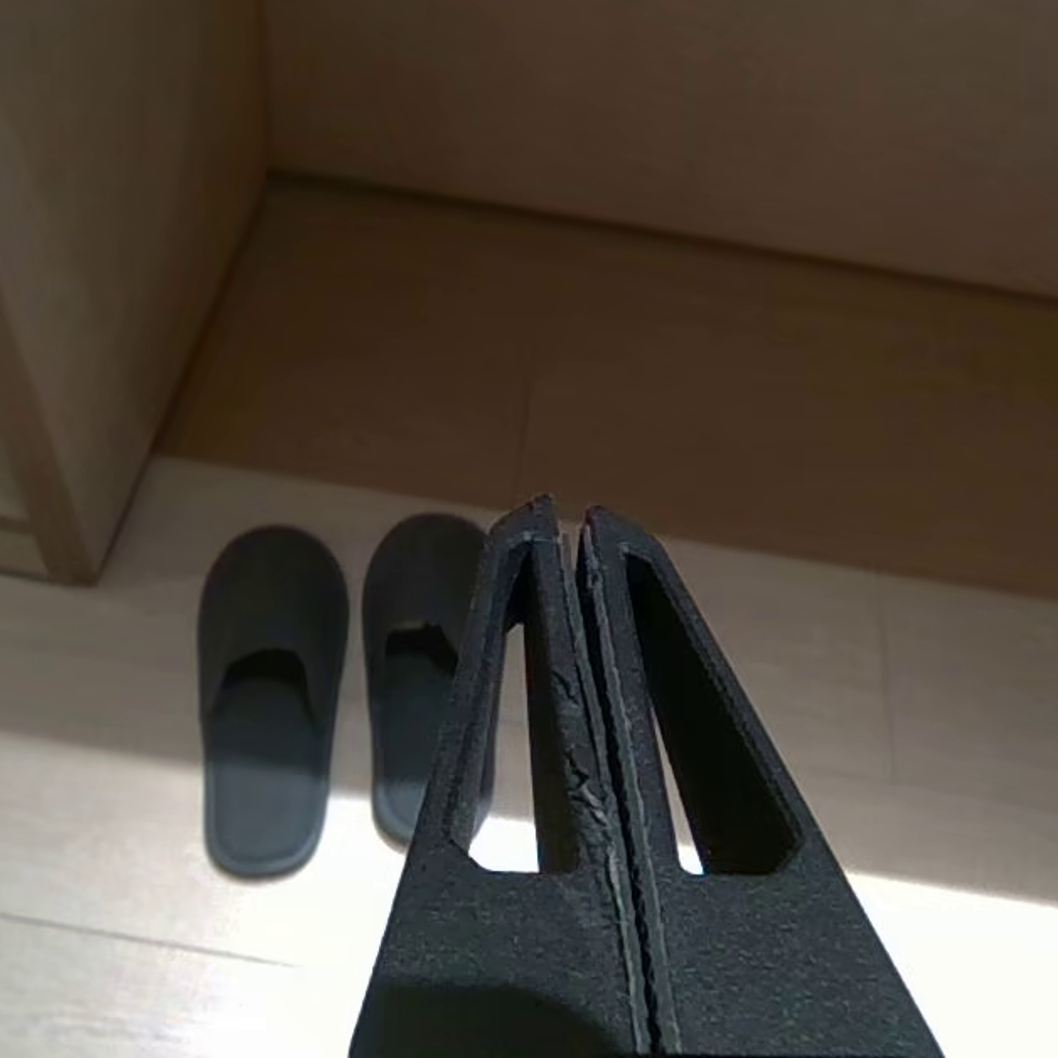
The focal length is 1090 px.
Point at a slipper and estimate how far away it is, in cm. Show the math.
Pixel: (275, 587)
Edge pixels: (201, 701), (336, 701)
Size in pixels = 336 - 201 = 135 px
Real size: about 9.5 cm
Depth = focal length * real size / size in pixels = 1090 * 9.5 / 135 = 76.7 cm
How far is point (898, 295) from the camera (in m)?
1.088
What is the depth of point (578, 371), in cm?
99.0
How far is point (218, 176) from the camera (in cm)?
93.8
